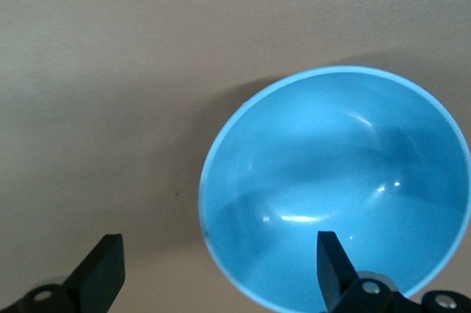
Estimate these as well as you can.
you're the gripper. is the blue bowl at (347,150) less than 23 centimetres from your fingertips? yes
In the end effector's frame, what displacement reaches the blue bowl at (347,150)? right by 7.2 centimetres, then up by 3.3 centimetres, then forward by 4.9 centimetres
